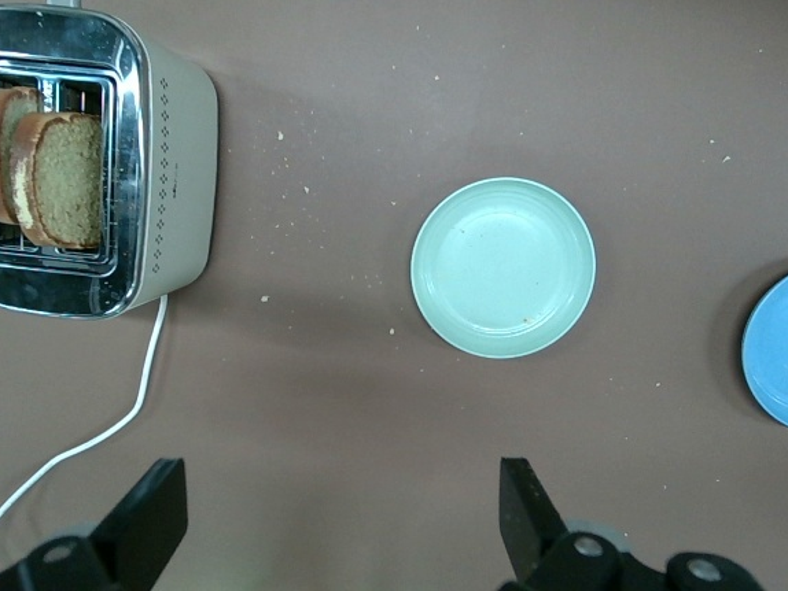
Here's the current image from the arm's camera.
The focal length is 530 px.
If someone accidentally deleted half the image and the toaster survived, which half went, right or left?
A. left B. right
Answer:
B
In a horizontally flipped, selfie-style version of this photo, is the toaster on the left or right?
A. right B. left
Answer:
A
